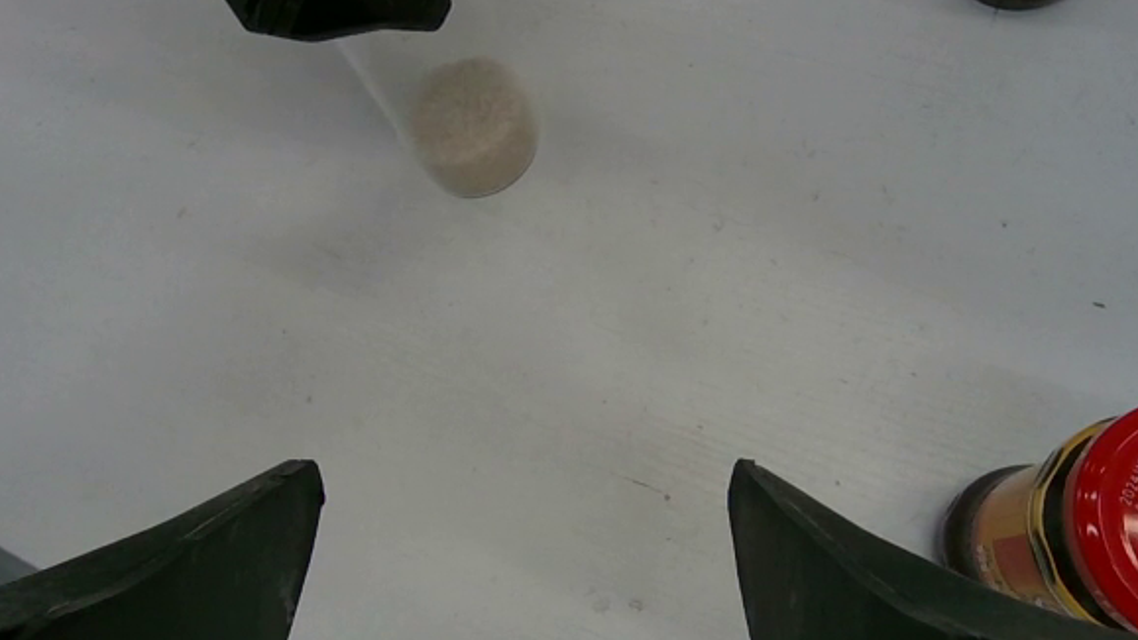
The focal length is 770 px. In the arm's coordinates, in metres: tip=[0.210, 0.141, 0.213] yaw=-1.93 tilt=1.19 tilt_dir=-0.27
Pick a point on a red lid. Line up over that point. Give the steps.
Red lid: at (1125, 489)
Going straight down, the gripper lands at: (635, 559)
Offset right in the picture: about 0.135 m
Offset up in the picture: about 0.005 m
Picture right, in the arm's axes = (cos(yaw), sin(yaw)) = (cos(-1.93), sin(-1.93)) = (-0.352, -0.936)
Picture up, in the arm's axes = (-sin(yaw), cos(yaw)) = (0.936, -0.352)
Move = offset right * picture right + offset up * picture up = 0.135 * (-0.352, -0.936) + 0.005 * (0.936, -0.352) = (-0.043, -0.128) m
Target = tip + move = (0.210, 0.141) + (-0.043, -0.128) = (0.167, 0.013) m
Length of the move = sqrt((-0.043)^2 + (-0.128)^2) = 0.135 m
Lined up before moving (within 0.02 m)? 0.135 >= 0.02, so no
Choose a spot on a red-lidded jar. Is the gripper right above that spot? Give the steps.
Red-lidded jar: at (1076, 533)
Going straight down, the gripper lands at: (635, 559)
Offset right in the picture: about 0.124 m
Offset up in the picture: about -0.005 m (measured parallel to the ground, though from here the point appears above the landing spot)
Picture right, in the arm's axes = (cos(yaw), sin(yaw)) = (cos(-1.93), sin(-1.93)) = (-0.352, -0.936)
Picture up, in the arm's axes = (-sin(yaw), cos(yaw)) = (0.936, -0.352)
Move = offset right * picture right + offset up * picture up = 0.124 * (-0.352, -0.936) + (-0.005) * (0.936, -0.352) = (-0.048, -0.114) m
Target = tip + move = (0.210, 0.141) + (-0.048, -0.114) = (0.162, 0.027) m
Length of the move = sqrt((-0.048)^2 + (-0.114)^2) = 0.124 m
Lined up (within 0.02 m)? 0.124 >= 0.02, so no
